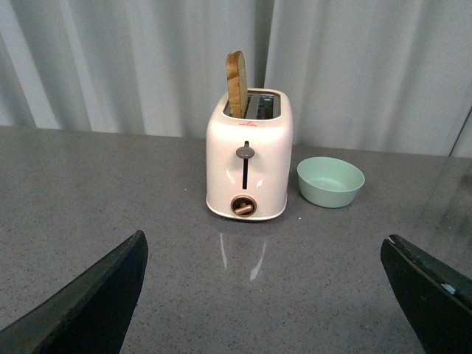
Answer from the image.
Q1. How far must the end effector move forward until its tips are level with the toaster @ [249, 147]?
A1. Approximately 28.1 centimeters.

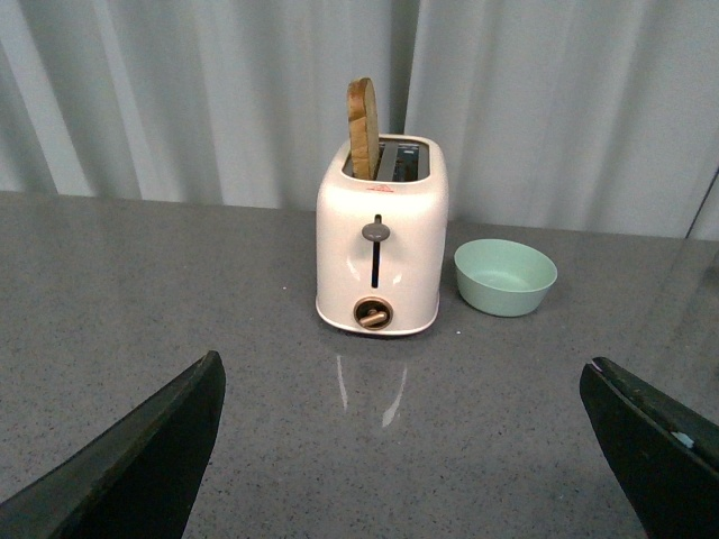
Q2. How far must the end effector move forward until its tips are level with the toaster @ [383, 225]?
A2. Approximately 28.1 centimeters.

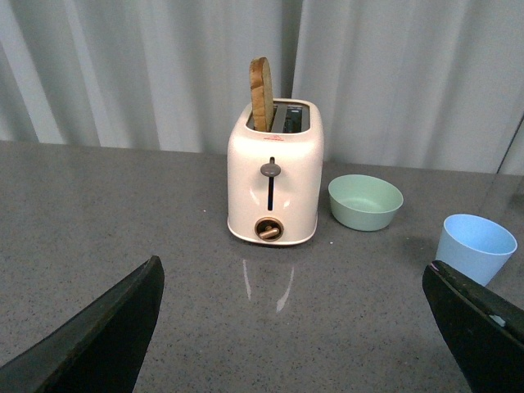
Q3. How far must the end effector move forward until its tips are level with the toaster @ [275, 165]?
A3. Approximately 27.8 centimeters.

